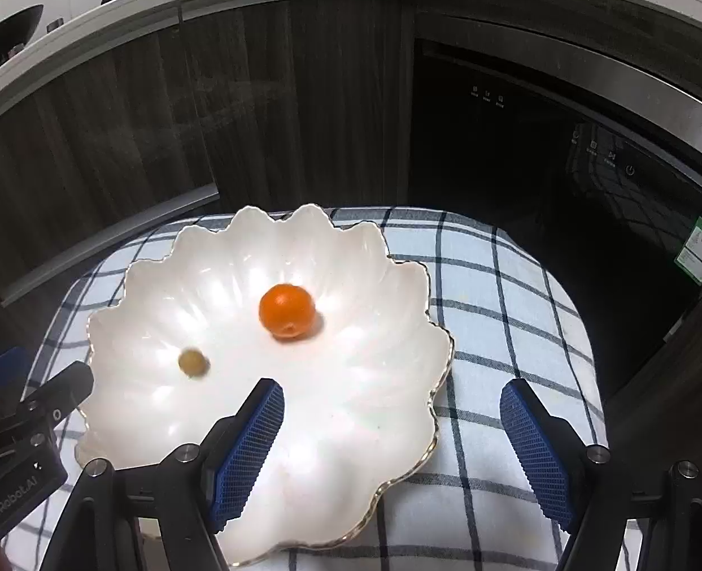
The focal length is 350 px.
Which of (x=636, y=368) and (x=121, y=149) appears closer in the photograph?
(x=636, y=368)

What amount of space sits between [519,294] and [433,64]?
0.445 meters

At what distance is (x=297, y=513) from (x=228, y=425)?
0.135 m

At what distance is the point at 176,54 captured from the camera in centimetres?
41.2

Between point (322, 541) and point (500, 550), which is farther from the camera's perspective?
point (500, 550)

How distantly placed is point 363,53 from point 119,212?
53.7 centimetres

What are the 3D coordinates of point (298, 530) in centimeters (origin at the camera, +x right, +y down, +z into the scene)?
(-3.3, 13.3, 15.5)

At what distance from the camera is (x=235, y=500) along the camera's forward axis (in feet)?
0.240

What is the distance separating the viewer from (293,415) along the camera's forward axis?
24.1 cm

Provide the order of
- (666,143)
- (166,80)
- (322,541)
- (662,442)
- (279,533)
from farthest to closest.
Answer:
(166,80) > (662,442) > (666,143) > (279,533) > (322,541)

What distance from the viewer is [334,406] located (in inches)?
9.59

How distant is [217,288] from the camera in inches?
12.36

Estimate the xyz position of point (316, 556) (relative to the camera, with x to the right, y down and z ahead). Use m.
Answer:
(-0.028, 0.173, 0.173)

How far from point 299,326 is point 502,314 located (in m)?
0.176

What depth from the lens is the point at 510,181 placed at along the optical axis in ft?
1.562

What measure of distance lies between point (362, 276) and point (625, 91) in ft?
1.112

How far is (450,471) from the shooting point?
8.05 inches

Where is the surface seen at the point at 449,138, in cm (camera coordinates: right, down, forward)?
(17.0, -26.2, 56.0)

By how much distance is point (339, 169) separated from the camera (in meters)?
0.705

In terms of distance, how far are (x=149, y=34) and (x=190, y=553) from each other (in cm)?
61.2

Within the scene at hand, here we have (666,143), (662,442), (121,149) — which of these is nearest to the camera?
(666,143)

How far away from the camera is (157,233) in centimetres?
42.4

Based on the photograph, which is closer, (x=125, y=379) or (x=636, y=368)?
(x=125, y=379)
